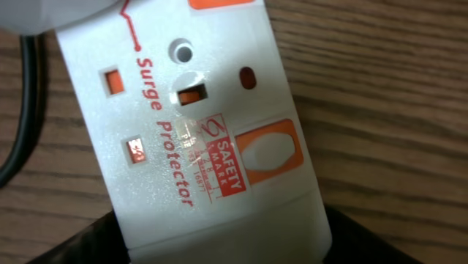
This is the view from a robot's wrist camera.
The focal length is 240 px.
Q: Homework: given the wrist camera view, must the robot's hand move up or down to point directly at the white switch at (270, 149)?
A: Camera frame says up.
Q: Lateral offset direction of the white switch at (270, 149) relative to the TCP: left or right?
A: Right, judging by the image.
